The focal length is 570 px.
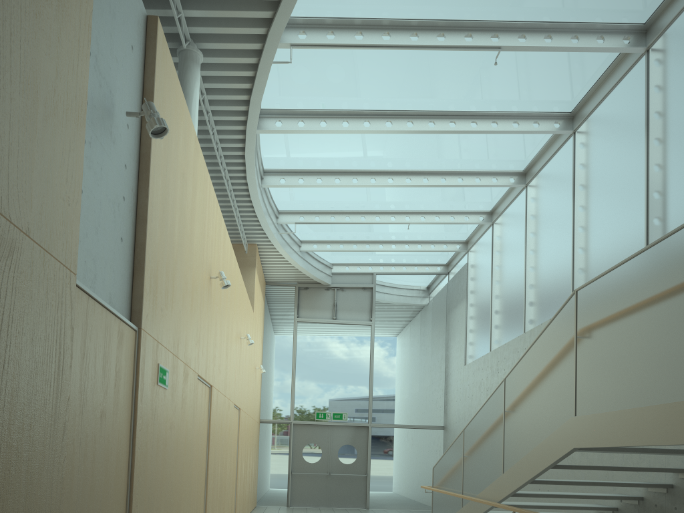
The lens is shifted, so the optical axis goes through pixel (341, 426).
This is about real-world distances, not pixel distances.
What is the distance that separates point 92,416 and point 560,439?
351 centimetres

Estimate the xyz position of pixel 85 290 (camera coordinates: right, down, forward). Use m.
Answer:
(-1.22, -0.65, 2.71)

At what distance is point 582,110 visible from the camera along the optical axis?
7764 millimetres

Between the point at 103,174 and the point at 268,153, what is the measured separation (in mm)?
6459

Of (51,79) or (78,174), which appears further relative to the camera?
(78,174)

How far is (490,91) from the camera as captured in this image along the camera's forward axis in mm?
7369

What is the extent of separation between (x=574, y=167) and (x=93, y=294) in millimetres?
7510

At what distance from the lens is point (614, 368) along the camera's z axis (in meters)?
3.88

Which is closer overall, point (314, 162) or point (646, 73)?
point (646, 73)

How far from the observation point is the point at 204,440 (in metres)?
6.24

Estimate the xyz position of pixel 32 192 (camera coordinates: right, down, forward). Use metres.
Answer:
(-1.15, -0.87, 2.11)

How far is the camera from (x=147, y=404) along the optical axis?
3.78 meters

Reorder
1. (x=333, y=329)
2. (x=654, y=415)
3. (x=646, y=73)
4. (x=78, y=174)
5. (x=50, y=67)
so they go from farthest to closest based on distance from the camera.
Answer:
(x=333, y=329), (x=646, y=73), (x=654, y=415), (x=78, y=174), (x=50, y=67)

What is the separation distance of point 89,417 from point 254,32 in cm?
459

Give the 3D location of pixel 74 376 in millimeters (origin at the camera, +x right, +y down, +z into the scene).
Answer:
(-1242, -232, 2635)

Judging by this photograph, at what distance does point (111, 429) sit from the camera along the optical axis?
10.4 feet

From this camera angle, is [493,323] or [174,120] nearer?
[174,120]

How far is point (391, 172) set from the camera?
9535 mm

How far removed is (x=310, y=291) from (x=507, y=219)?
5601 mm

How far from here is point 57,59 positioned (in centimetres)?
227

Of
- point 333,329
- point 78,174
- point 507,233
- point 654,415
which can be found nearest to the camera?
point 78,174

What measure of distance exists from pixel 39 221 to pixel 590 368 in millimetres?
3649

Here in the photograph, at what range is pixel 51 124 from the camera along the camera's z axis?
224 cm
